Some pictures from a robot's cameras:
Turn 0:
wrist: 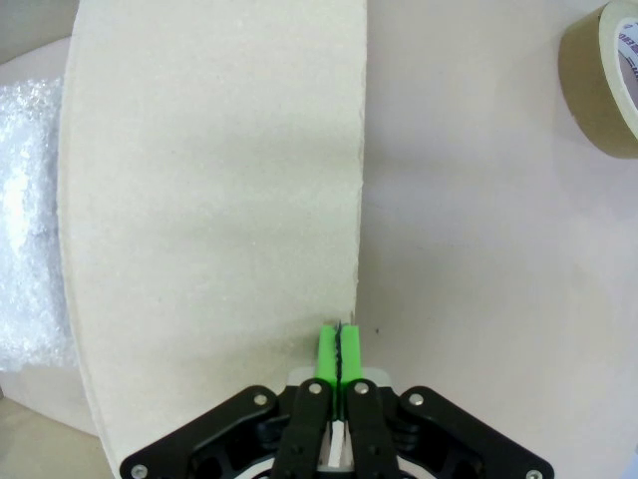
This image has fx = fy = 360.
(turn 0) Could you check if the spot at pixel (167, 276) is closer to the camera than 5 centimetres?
no
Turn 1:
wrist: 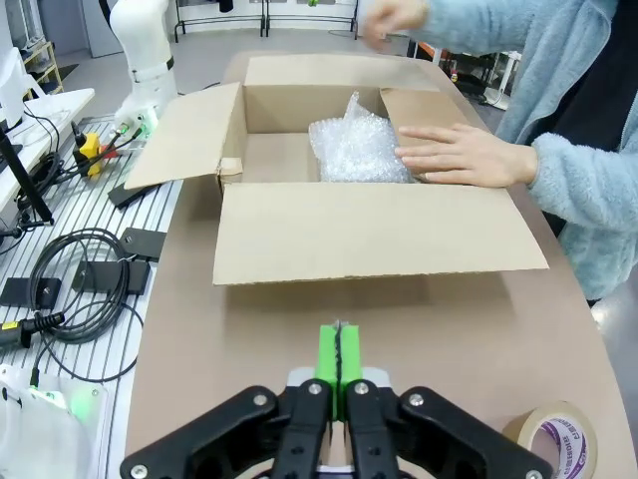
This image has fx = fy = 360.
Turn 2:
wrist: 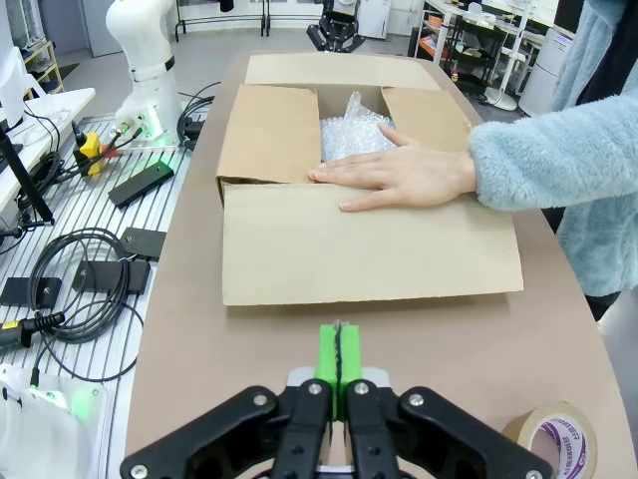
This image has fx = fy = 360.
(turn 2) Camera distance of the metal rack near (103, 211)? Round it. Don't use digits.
sixty-seven centimetres
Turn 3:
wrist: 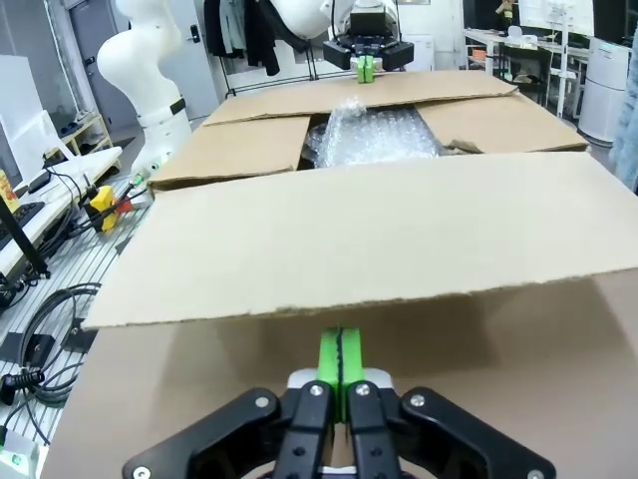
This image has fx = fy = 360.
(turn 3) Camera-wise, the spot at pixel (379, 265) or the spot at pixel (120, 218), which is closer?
the spot at pixel (379, 265)
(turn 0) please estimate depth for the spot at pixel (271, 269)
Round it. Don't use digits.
thirteen centimetres
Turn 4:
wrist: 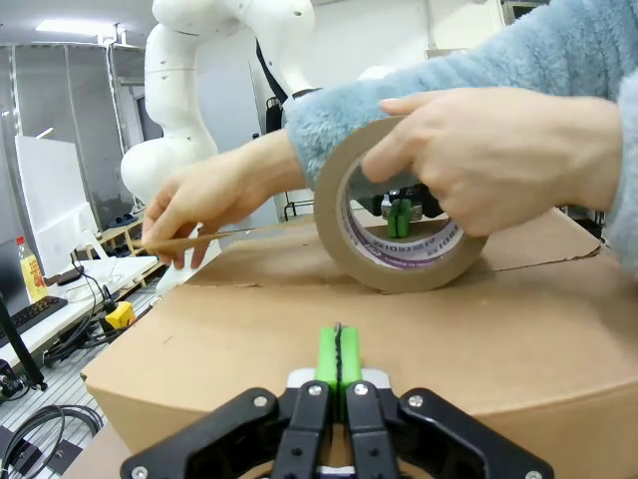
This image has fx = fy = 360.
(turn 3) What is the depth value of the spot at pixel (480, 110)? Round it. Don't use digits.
twenty-nine centimetres
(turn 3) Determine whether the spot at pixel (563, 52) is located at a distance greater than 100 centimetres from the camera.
yes
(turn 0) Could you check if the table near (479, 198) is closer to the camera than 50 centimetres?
yes
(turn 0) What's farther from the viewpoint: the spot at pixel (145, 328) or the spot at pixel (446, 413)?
the spot at pixel (145, 328)
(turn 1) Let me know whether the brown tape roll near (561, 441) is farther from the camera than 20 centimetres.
yes
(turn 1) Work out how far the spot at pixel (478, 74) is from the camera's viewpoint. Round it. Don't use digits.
two hundred eighty-four centimetres
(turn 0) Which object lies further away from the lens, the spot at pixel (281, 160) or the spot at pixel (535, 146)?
the spot at pixel (535, 146)
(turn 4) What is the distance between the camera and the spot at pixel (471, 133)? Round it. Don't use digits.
sixteen centimetres
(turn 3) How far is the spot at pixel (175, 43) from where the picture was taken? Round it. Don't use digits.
sixty-eight centimetres
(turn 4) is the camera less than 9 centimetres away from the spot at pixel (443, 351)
no
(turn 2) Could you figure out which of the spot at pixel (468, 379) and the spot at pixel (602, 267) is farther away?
the spot at pixel (602, 267)
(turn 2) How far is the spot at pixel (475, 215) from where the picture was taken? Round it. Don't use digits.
thirty-seven centimetres
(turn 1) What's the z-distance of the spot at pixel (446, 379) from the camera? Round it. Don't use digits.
thirty-five centimetres
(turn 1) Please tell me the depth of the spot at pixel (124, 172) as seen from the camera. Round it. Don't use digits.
seventy-five centimetres
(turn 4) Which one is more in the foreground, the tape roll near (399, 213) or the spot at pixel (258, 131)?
the tape roll near (399, 213)
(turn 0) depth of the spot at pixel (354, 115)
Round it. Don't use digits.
thirteen centimetres
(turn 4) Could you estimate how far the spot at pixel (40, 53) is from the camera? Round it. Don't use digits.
one hundred ninety-five centimetres
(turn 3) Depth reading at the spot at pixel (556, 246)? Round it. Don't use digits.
fourteen centimetres
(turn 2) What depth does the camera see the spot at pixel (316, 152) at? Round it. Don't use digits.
forty-two centimetres
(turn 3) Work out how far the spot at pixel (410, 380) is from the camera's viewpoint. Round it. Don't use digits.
twenty-one centimetres
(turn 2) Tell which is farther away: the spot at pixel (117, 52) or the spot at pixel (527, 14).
the spot at pixel (117, 52)
